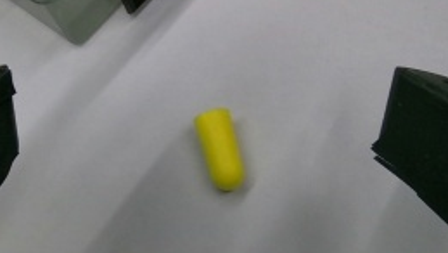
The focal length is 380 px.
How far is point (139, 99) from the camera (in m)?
0.14
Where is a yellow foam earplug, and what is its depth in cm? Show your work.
Pixel: (213, 122)
Edges: (211, 112), (230, 189)
Span in pixels = √((230 − 211)² + (189 − 112)²) = 79 px
True span ≈ 2.5 cm
Depth = focal length × true span ÷ span in pixels = 380 × 2.5 ÷ 79 = 12.0 cm
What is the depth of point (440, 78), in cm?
7.8
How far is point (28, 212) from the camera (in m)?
0.13
